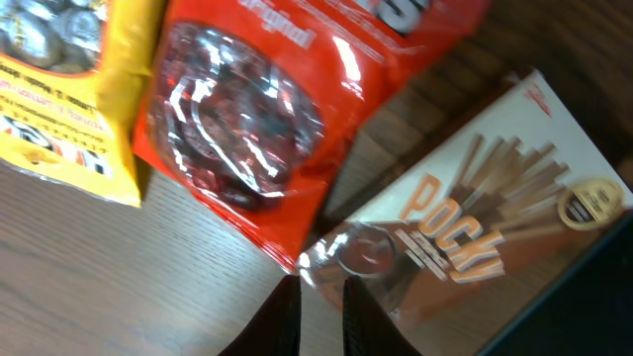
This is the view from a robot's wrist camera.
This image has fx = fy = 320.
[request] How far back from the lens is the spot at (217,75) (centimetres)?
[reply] 13.2 cm
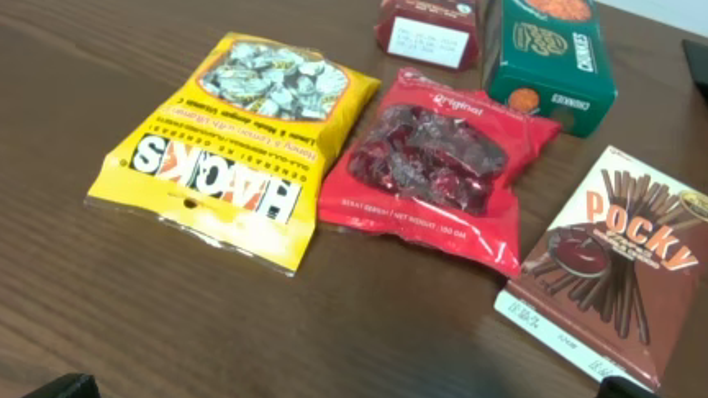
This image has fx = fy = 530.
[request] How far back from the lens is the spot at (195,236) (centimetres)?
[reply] 26.4 cm
